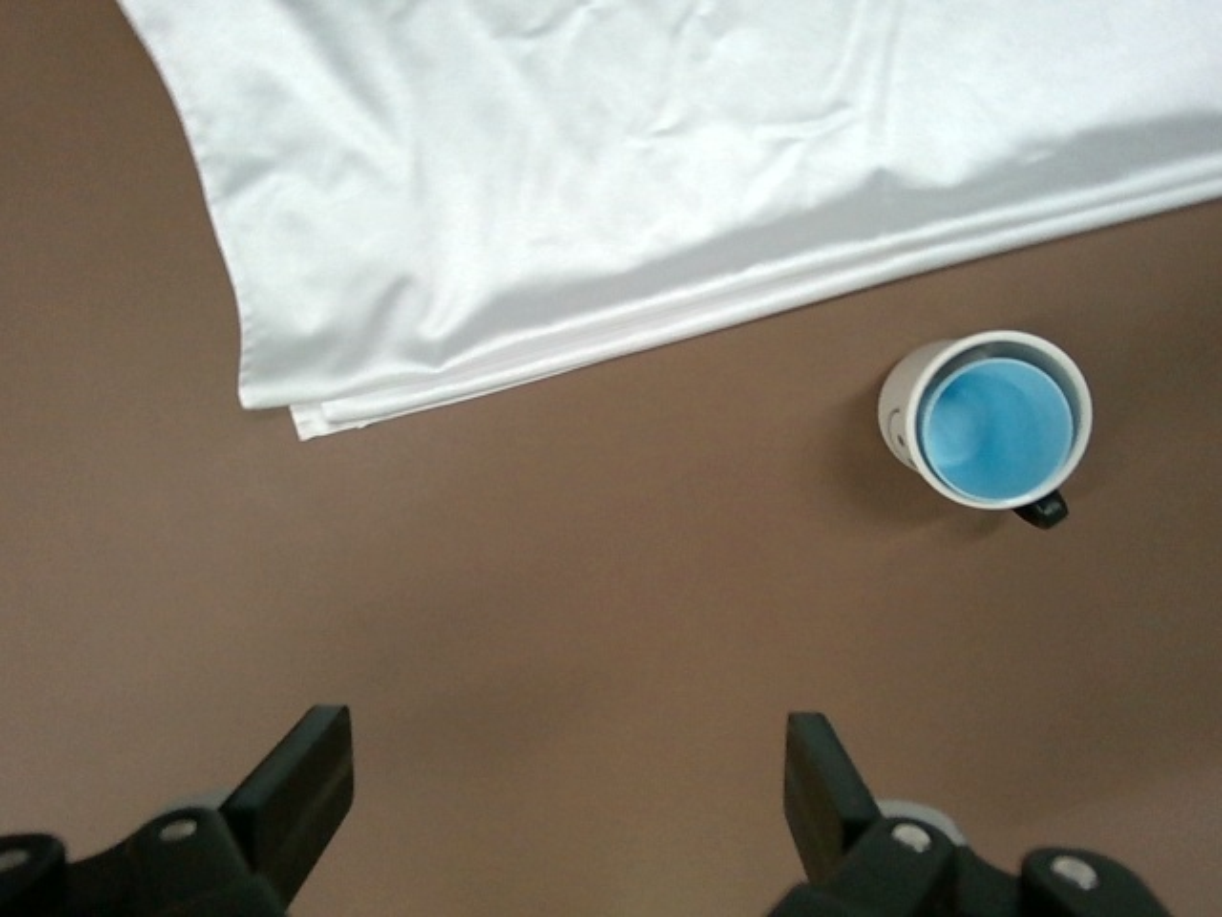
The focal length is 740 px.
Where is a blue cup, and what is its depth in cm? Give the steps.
Location: (995, 425)
Opposite edges: (995, 358), (995, 501)
Size in the image = 501 − 358 = 143 px
Physical size ≈ 7.8 cm
Depth = focal length × physical size ÷ size in the image = 740 × 7.8 ÷ 143 = 40.4 cm
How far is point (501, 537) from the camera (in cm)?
52.0
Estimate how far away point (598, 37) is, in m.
0.460
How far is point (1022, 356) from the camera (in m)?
0.392
